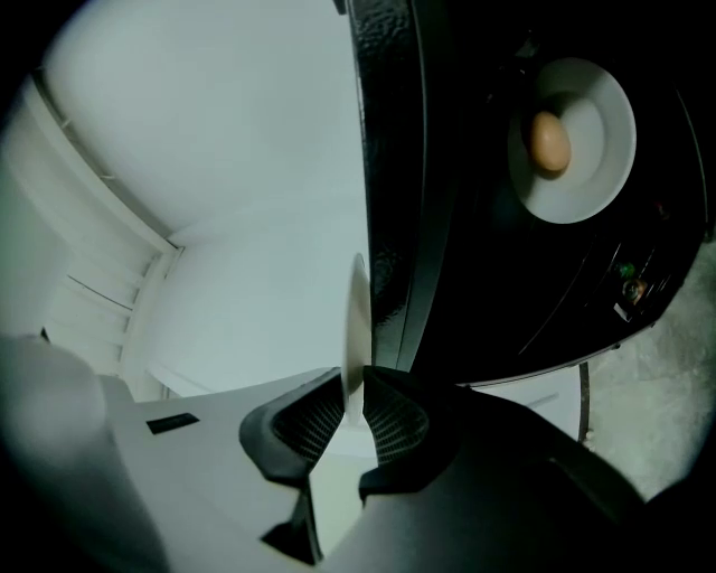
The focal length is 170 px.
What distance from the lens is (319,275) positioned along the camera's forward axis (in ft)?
2.270

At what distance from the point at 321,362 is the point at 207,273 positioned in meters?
0.923

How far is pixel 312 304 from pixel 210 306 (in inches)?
24.70

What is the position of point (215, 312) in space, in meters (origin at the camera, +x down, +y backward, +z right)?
(0.141, -0.723, -0.742)

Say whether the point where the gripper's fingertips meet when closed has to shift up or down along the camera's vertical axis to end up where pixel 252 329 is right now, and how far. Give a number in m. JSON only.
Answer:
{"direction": "down", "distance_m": 0.138}

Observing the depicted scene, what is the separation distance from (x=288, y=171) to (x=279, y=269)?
1.498 ft

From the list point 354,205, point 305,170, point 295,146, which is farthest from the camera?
point 354,205

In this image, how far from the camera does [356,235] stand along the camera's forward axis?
2.384ft

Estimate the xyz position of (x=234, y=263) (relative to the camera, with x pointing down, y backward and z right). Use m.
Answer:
(-0.125, -0.820, -0.690)

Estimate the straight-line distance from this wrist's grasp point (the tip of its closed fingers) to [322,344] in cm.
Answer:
52.4

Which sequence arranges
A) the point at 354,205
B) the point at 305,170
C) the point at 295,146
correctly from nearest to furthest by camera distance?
the point at 295,146
the point at 305,170
the point at 354,205

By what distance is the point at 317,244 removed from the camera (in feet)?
2.461

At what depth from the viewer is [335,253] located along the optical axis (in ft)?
2.347

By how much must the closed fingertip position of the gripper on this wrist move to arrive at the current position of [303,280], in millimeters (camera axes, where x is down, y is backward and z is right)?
(-76, -590, -222)

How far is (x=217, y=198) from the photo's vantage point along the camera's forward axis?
29.42 inches

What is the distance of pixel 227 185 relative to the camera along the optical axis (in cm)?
68.4

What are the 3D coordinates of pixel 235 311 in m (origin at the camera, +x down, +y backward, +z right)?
(0.124, -0.702, -0.585)

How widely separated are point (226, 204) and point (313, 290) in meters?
0.784

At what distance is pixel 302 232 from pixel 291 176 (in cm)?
27.4

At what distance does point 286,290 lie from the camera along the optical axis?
0.694 metres

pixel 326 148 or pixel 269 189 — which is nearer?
pixel 326 148

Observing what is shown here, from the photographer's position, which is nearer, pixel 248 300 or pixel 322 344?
pixel 322 344

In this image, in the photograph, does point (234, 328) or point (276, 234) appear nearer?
point (234, 328)

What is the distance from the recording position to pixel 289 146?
553 millimetres

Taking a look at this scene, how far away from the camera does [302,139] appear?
53.2 centimetres

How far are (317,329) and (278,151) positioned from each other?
0.762 meters
